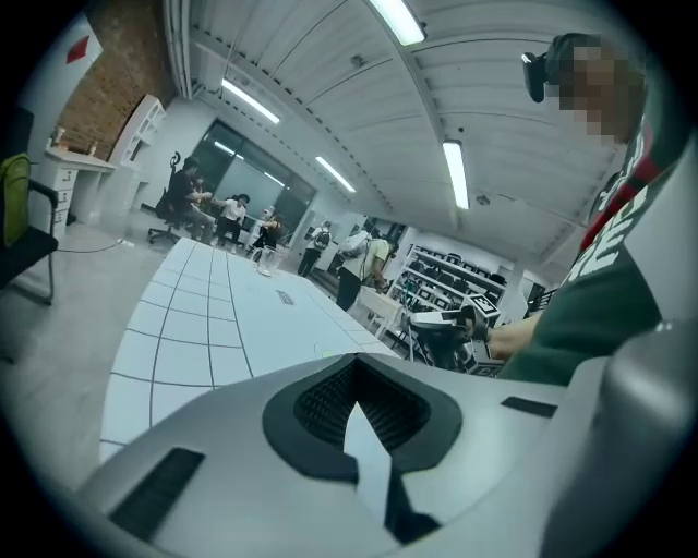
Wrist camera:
**Question:** I'd like the distance from the camera to the table at 380,304.
**Answer:** Around 6.6 ft.

**Question:** I'd like the distance from the camera to the surface at 459,168.
**Answer:** Around 4.6 ft.

**Question:** I'd like the distance from the camera to the surface at 448,264.
**Answer:** Around 9.2 ft.

**Question:** I'd like the distance from the camera to the surface at 468,220.
**Answer:** Around 9.0 ft.

**Question:** I'd like the distance from the camera to the surface at 489,240.
**Answer:** Around 9.2 ft.

**Question:** I'd like the distance from the camera to the surface at 240,299.
**Answer:** Around 1.1 ft.

